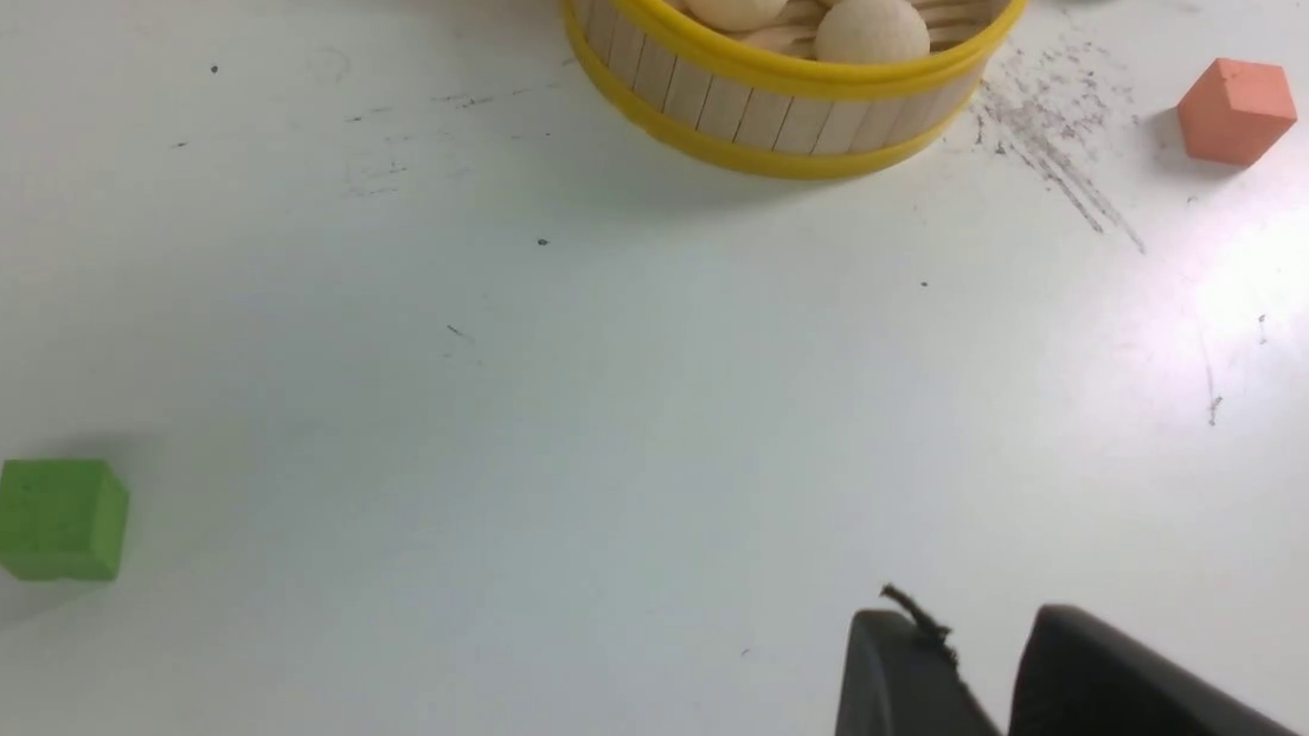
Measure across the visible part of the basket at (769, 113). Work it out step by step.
True size ≈ 18.1 cm
Edges: (591, 79), (979, 79)
Size in the image = 979 - 591 = 388 px
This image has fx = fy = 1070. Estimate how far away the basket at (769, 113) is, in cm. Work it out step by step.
Depth = focal length × true size / size in the image = 1070 × 18.1 / 388 = 49.9 cm
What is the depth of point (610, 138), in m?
0.518
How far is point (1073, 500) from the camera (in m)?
0.453
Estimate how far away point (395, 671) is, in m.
0.393
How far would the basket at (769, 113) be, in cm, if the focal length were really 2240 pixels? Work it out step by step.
Depth = focal length × true size / size in the image = 2240 × 18.1 / 388 = 104.5 cm
